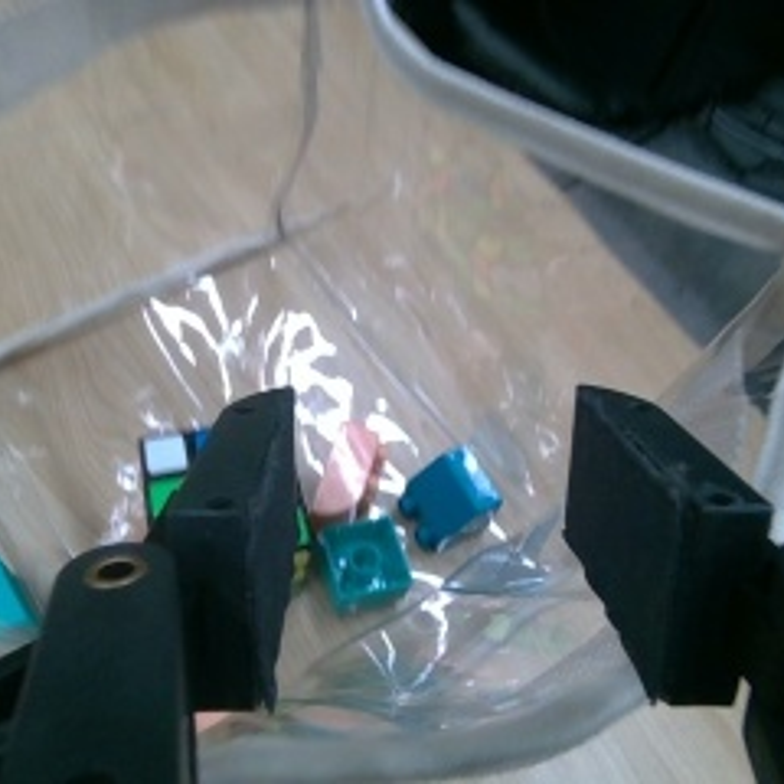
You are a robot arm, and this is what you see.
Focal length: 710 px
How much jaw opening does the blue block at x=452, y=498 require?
4.1 cm
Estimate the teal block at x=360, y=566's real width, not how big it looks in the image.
3.5 cm
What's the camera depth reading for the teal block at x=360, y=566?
29.0 cm
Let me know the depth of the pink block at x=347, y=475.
29.9 cm
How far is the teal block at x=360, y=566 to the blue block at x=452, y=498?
4.9 cm
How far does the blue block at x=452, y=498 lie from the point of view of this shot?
30.5 cm
